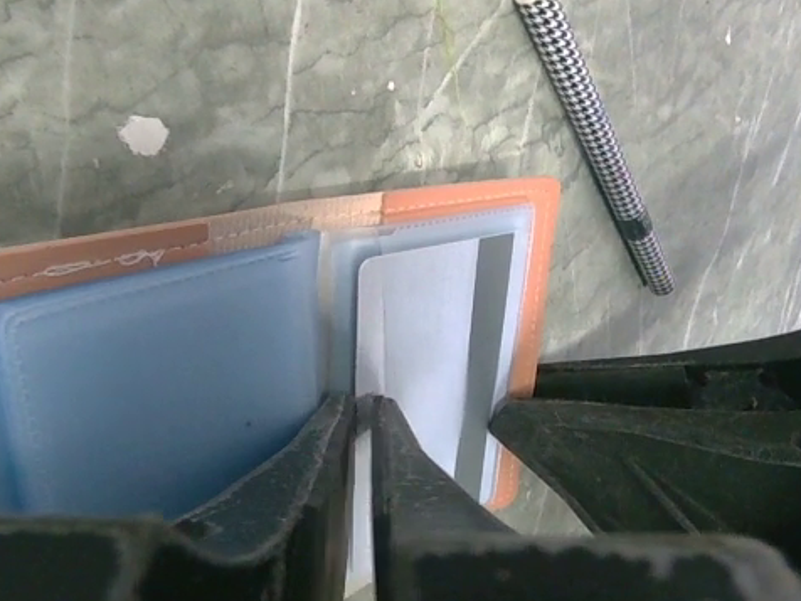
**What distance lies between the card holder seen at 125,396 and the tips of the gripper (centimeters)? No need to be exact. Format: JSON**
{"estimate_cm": 6}

